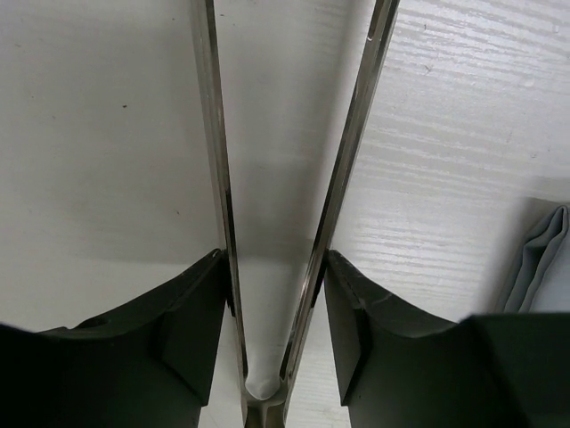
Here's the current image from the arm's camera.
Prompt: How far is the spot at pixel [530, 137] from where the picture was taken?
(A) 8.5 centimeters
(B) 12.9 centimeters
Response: B

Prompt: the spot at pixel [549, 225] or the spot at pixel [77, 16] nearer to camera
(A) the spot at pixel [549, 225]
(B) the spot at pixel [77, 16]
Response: B

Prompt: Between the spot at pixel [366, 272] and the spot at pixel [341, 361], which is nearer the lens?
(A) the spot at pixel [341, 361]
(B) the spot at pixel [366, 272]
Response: A

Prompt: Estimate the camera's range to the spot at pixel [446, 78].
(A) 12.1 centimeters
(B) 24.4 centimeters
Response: A

